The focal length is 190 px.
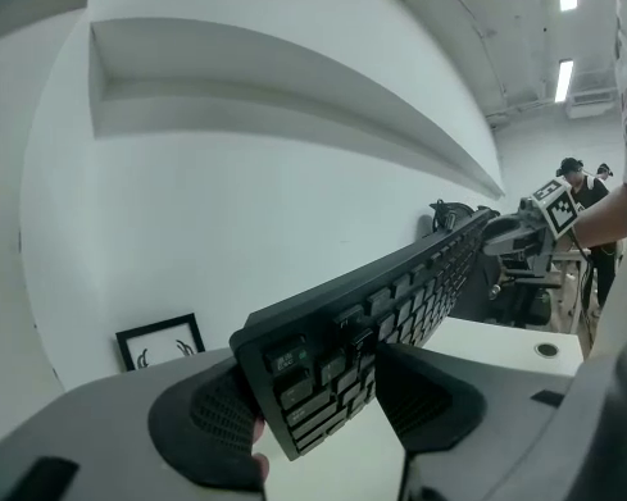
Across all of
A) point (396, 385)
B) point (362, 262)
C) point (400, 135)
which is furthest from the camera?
point (400, 135)

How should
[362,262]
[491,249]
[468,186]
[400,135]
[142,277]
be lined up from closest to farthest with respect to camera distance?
[491,249] → [142,277] → [362,262] → [400,135] → [468,186]

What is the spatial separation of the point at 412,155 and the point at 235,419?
1.051 metres

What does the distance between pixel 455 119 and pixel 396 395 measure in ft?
4.704

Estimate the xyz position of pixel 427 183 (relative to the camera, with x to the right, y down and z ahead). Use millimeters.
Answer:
(594, -350, 889)

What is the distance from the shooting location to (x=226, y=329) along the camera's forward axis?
0.370 metres

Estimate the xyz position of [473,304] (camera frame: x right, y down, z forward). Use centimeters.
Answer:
(78.9, 26.9, 77.0)

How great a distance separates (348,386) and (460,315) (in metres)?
0.924

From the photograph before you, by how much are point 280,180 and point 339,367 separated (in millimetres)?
443

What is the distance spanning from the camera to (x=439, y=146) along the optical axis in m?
0.890

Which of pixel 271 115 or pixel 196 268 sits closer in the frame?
pixel 196 268

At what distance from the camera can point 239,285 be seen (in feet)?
1.284

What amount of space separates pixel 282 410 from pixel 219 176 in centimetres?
42.1

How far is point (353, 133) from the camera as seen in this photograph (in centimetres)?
59.2

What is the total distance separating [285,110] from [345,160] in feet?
0.760

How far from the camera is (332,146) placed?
54.1 cm

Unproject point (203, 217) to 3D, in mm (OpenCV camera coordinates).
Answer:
(-220, -66, 355)

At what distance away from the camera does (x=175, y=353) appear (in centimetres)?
29.1

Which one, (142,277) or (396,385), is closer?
(396,385)

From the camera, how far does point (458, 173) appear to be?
4.120 feet

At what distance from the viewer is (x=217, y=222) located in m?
0.371

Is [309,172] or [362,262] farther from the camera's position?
[362,262]

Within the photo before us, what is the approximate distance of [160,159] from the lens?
30.5 centimetres
